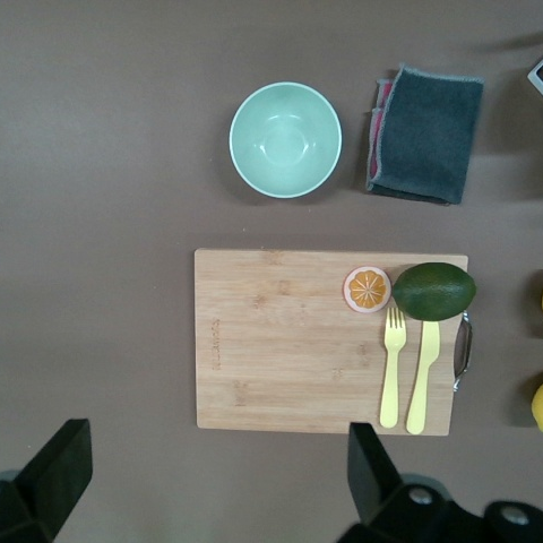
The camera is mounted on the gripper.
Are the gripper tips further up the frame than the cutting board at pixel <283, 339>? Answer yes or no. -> no
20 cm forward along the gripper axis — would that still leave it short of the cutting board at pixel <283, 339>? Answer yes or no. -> yes
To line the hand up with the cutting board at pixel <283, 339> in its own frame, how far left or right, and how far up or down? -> 5.3 cm to the right, 7.0 cm down
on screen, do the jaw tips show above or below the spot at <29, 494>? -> above
